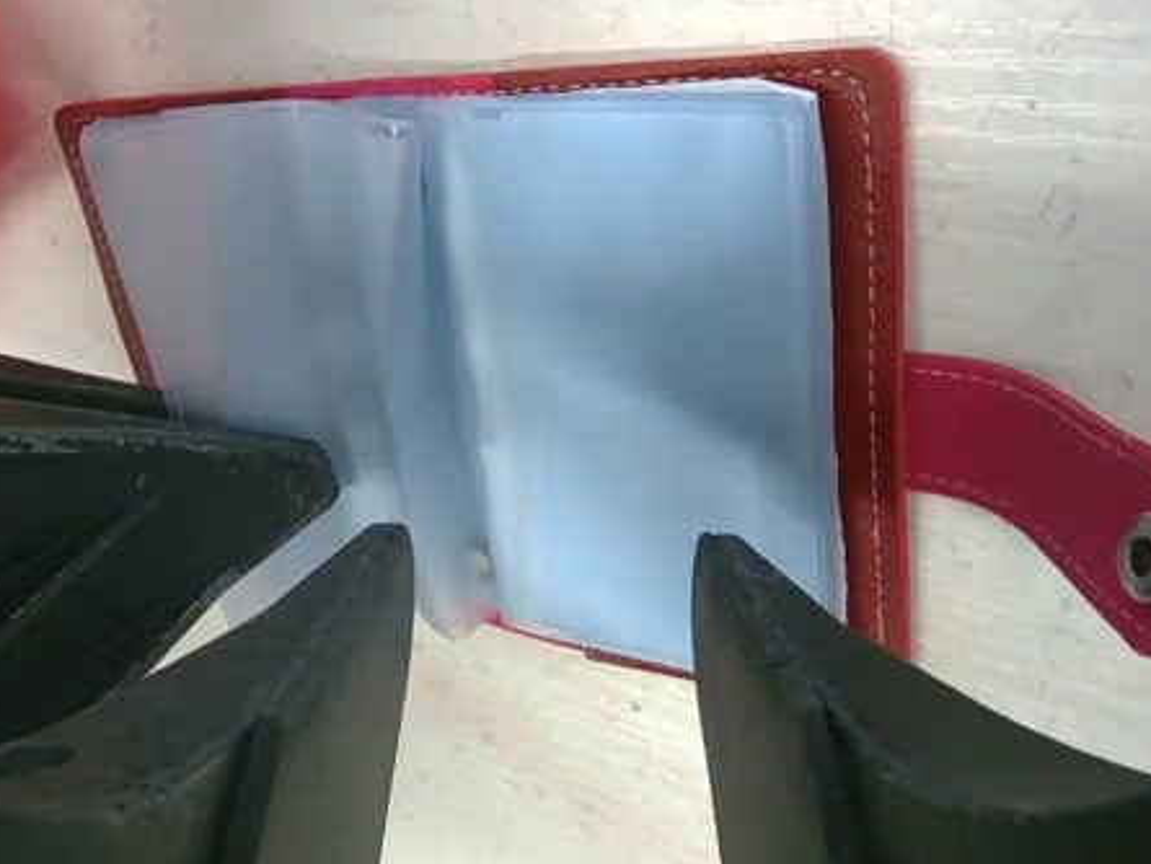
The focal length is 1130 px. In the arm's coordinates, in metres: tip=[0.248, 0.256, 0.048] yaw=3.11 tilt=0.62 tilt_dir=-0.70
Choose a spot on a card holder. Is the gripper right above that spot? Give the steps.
Card holder: at (570, 334)
Going straight down, the gripper lands at: (657, 435)
Gap right in the image: about -0.015 m
Gap up in the image: about 0.014 m
Image right, in the arm's axes = (cos(yaw), sin(yaw)) = (cos(3.11), sin(3.11)) = (-1.000, 0.032)
Image up, in the arm's axes = (-sin(yaw), cos(yaw)) = (-0.032, -1.000)
Move = gap right * image right + gap up * image up = -0.015 * (-1.000, 0.032) + 0.014 * (-0.032, -1.000) = (0.015, -0.014) m
New position = tip + move = (0.248, 0.256) + (0.015, -0.014) = (0.263, 0.242) m
Length of the move = sqrt(0.015^2 + (-0.014)^2) = 0.021 m
Lined up (within 0.02 m)? 0.021 >= 0.02, so no
